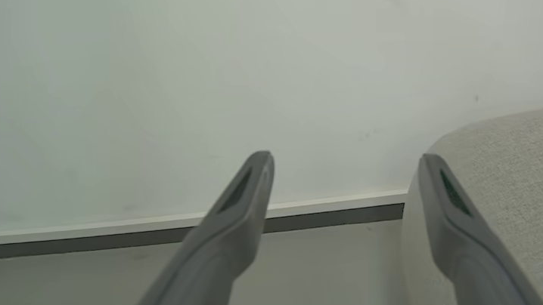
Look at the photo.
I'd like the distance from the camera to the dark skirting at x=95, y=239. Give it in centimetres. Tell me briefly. Measured from the camera, the dark skirting at x=95, y=239 is 81.9 centimeters away.
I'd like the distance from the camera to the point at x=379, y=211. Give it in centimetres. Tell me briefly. Measured from the camera, the point at x=379, y=211 is 70.3 centimeters away.
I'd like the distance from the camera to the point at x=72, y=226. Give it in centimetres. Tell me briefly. Measured from the camera, the point at x=72, y=226 is 81.2 centimeters away.
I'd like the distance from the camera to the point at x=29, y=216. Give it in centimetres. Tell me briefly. Measured from the camera, the point at x=29, y=216 is 81.1 centimeters away.
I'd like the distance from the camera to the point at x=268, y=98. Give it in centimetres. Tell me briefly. Measured from the camera, the point at x=268, y=98 is 61.1 centimeters away.
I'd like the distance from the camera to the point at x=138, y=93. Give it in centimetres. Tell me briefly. Measured from the camera, the point at x=138, y=93 is 63.5 centimeters away.
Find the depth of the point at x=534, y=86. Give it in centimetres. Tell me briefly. The point at x=534, y=86 appears at a camera distance of 53.4 centimeters.
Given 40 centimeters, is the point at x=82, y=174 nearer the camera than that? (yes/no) No
